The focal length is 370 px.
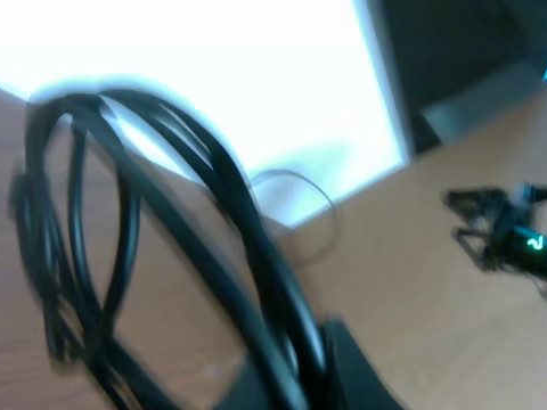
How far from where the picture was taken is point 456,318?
803mm

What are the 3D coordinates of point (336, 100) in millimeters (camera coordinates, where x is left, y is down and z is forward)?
(-103, -168, 590)

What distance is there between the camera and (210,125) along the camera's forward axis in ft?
1.778

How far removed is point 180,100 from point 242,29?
124 mm

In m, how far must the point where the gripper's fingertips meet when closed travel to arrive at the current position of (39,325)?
0.283

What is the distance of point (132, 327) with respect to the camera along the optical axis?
37.8cm

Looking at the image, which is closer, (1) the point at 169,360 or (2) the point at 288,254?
(1) the point at 169,360

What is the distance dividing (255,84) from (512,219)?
1.272 ft

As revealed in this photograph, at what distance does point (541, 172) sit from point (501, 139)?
0.119m

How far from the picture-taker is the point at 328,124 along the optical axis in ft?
2.110

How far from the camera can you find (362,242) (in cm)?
94.3

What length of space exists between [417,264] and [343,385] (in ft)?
2.896

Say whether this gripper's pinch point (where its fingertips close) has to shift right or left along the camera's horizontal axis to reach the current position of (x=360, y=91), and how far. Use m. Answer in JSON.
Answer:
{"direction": "right", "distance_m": 0.136}

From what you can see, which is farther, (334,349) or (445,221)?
(445,221)

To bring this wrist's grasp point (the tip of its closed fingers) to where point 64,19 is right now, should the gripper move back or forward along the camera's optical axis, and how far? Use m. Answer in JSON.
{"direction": "forward", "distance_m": 0.258}

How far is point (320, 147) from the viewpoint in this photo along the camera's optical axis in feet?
2.310

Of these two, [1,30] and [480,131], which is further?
[480,131]

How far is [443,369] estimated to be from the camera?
2.591 feet

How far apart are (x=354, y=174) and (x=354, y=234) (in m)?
0.170

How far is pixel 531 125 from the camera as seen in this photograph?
32.45 inches

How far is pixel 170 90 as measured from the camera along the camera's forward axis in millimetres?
466

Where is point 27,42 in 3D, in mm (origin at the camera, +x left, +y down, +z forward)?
(226, -150, 361)

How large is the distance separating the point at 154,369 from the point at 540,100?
97.8 cm

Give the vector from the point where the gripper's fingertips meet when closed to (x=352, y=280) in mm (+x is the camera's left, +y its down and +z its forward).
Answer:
(-195, 159, 833)

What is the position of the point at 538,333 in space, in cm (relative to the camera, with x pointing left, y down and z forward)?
(-56.1, 27.2, 72.8)

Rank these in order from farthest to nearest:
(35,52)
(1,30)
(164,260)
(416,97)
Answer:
(416,97) > (164,260) > (35,52) > (1,30)

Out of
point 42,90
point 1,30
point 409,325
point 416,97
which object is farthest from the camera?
point 409,325
